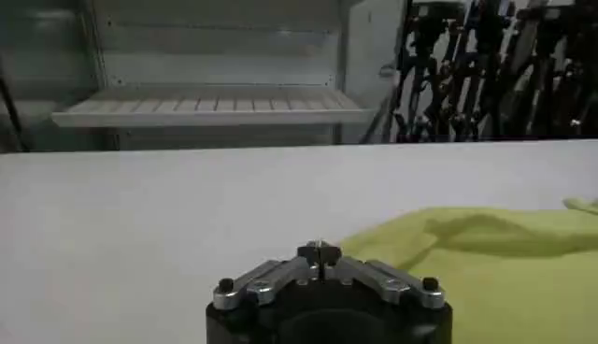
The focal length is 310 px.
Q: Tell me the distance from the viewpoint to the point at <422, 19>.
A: ~1.041 meters
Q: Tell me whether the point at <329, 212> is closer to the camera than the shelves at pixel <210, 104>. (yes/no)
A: yes
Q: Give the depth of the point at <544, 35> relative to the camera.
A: ~1.175 meters
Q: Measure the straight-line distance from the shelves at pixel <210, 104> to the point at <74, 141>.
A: ~0.441 meters
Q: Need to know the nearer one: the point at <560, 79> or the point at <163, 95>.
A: the point at <163, 95>
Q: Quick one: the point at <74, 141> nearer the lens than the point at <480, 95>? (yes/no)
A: yes
